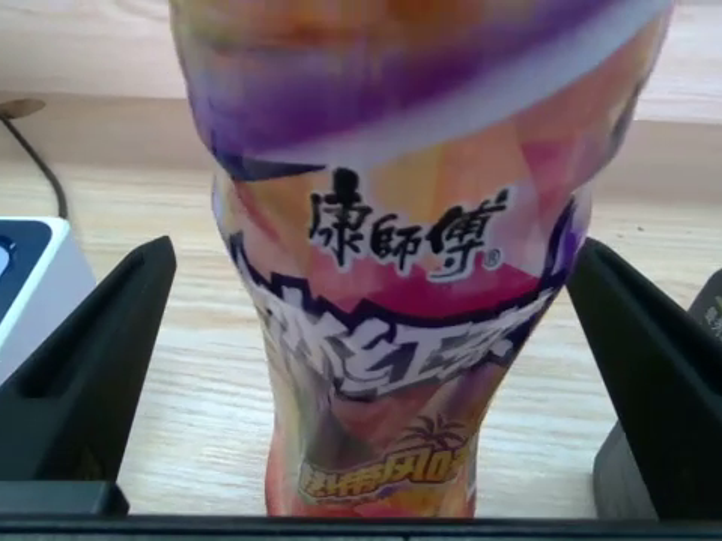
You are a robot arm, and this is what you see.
<question>What's the camera's distance to the surface at (152,148)? Measure in meters. Format: JSON</question>
<answer>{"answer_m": 0.388}</answer>
<question>What's the camera's distance to the surface at (65,478)? Measure in meters. Format: JSON</question>
<answer>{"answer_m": 0.067}</answer>
<question>What's the camera's distance to the surface at (15,314)? Measure in meters. Format: JSON</question>
<answer>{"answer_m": 0.154}</answer>
<question>What's the camera's distance to the surface at (515,444)? Measure in meters. Format: JSON</question>
<answer>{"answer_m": 0.203}</answer>
<question>What's the camera's distance to the surface at (23,116)? Measure in meters. Format: JSON</question>
<answer>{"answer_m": 0.425}</answer>
<question>What's the camera's distance to the surface at (716,48)? Measure in meters. Format: JSON</question>
<answer>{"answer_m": 0.390}</answer>
<question>Please tell me the depth of the surface at (68,460) as seen from the camera. Measure in meters. Format: JSON</question>
<answer>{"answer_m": 0.068}</answer>
